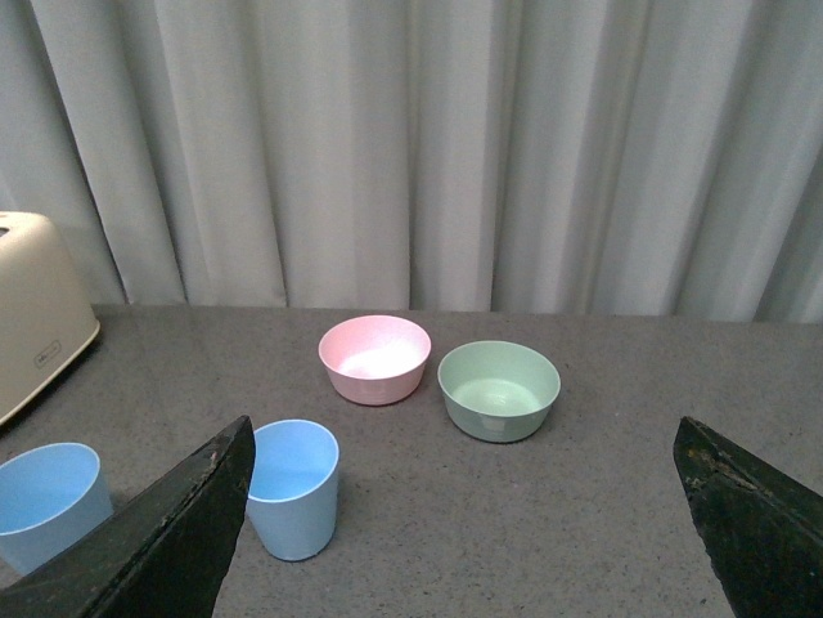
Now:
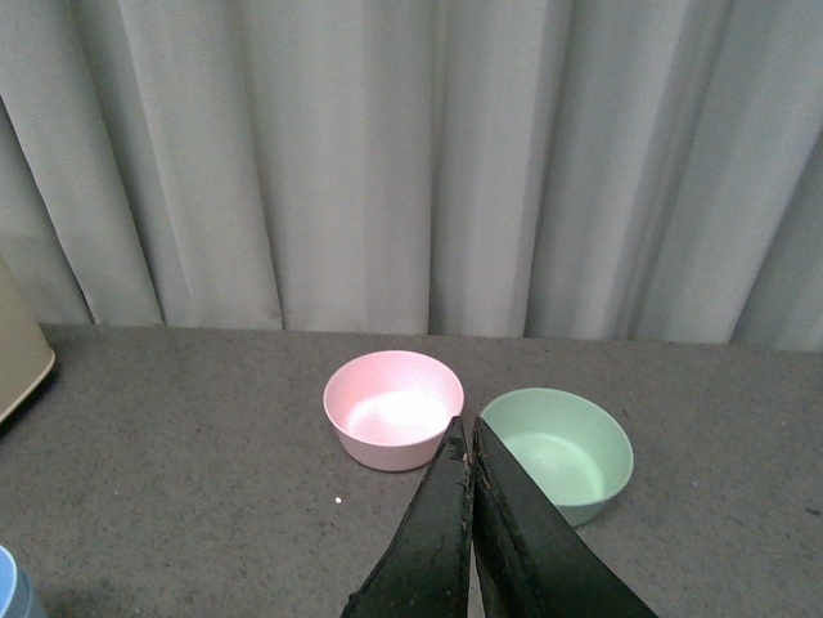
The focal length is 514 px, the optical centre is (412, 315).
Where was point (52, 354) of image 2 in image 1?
[97, 323]
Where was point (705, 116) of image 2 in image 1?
[630, 124]
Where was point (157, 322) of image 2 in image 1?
[181, 302]
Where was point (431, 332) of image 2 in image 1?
[412, 308]
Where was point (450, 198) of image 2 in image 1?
[424, 194]
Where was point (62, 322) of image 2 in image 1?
[102, 302]
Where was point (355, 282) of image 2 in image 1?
[347, 265]
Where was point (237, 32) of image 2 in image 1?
[251, 63]
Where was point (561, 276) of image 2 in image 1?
[520, 259]
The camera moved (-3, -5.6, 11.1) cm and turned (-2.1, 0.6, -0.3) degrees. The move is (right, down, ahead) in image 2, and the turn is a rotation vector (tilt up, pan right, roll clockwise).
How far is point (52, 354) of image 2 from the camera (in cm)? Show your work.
In image 1: (97, 323)
Lens distortion: small
With the camera's turn undone = (97, 323) rotated by (2.1, -0.6, 0.3) degrees = (90, 302)
Disparity in y = 302 - 354 = -52 px
Pixels from centre = 302 - 315 = -13 px
Depth = (focal length * move down - pixels from centre * move ahead) / disparity = (514 * (-5.6) - (-13) * 11.1) / (-52) = (-2878.4 - (-144.3)) / (-52) = -2734.1 / (-52) = 52.6 cm
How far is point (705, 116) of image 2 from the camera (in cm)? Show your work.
In image 1: (630, 124)
Lens distortion: small
With the camera's turn undone = (630, 124) rotated by (2.1, -0.6, 0.3) degrees = (628, 104)
Disparity in x = 628 - 705 = -77 px
Pixels from centre = 628 - 412 = 216 px
Depth = (focal length * move right - pixels from centre * move ahead) / disparity = (514 * (-3) - 216 * 11.1) / (-77) = (-1542 - 2397.6) / (-77) = -3939.6 / (-77) = 51.2 cm
